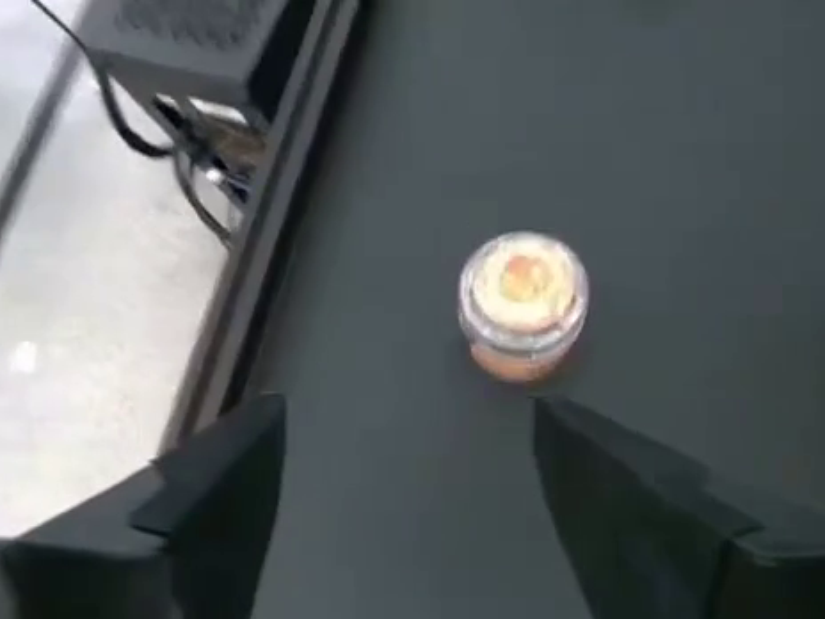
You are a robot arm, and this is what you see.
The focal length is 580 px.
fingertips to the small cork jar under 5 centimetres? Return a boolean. false
